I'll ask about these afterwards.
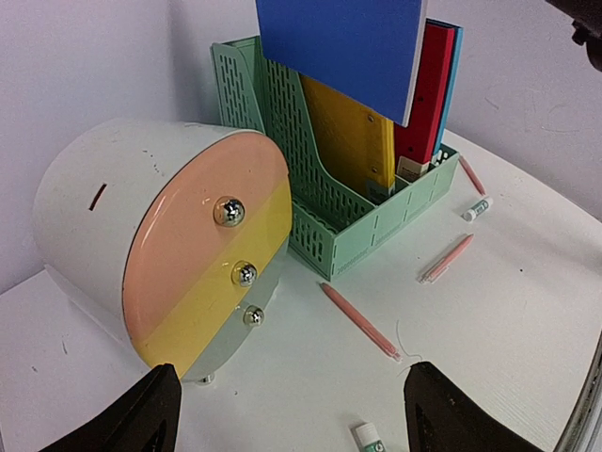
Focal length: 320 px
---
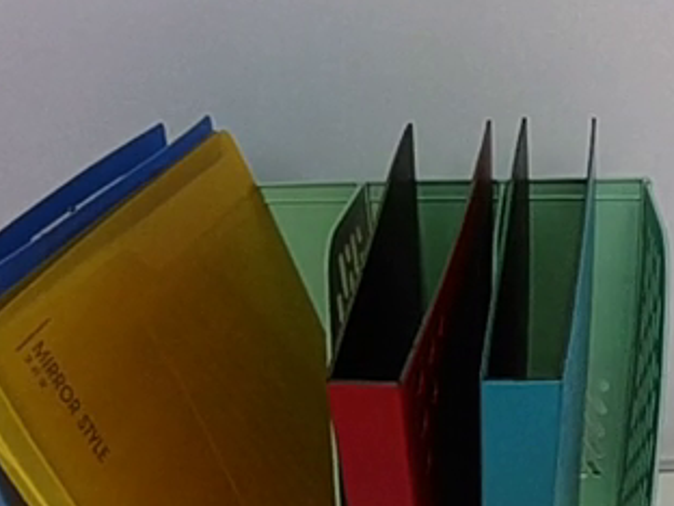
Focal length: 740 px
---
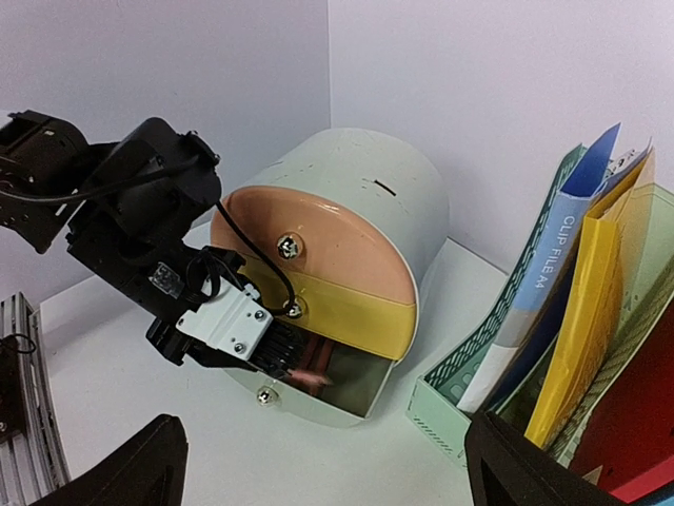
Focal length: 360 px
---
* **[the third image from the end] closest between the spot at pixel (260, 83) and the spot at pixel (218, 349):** The spot at pixel (218, 349).
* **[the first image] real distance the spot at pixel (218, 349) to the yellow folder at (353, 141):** 30.4 centimetres.
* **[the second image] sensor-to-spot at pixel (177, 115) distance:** 53.8 centimetres.
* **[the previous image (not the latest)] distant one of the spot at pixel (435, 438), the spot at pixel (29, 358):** The spot at pixel (29, 358).
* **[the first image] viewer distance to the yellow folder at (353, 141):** 41.4 centimetres.
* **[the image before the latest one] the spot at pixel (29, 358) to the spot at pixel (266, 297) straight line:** 18.5 centimetres.
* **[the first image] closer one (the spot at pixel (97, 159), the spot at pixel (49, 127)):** The spot at pixel (97, 159).
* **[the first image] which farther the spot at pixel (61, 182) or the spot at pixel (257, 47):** The spot at pixel (257, 47).
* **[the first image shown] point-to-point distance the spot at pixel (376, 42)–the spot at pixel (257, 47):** 26.5 centimetres.
